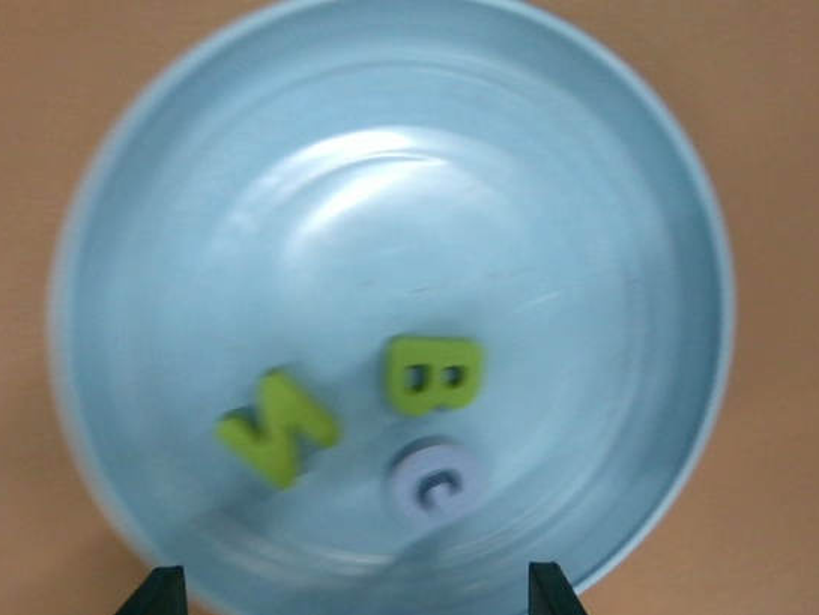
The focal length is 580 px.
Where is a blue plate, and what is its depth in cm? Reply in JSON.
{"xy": [356, 173], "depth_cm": 17.5}
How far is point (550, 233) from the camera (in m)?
0.186
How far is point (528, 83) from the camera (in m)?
0.169
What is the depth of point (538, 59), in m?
0.164
